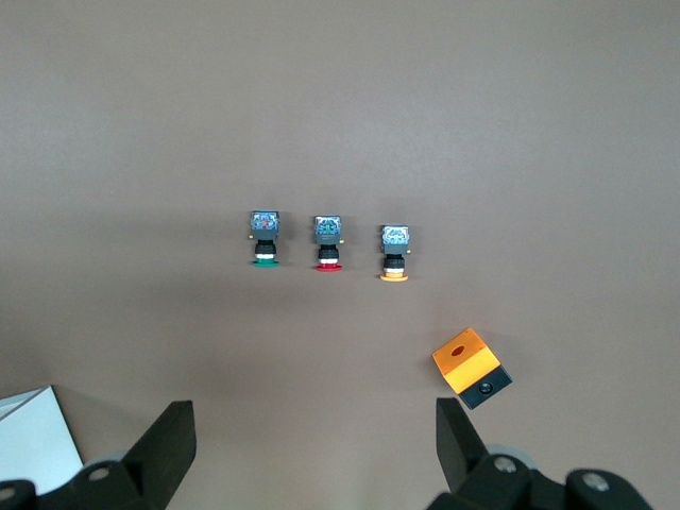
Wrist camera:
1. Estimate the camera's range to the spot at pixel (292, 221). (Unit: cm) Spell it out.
Fifty-eight centimetres.
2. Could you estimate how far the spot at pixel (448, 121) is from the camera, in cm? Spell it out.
Fifty-six centimetres.
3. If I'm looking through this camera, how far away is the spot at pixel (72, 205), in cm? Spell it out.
Fifty-eight centimetres.
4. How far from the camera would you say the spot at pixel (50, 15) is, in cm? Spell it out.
Fifty-three centimetres.
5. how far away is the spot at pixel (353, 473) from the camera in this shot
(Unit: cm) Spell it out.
Sixty-six centimetres.
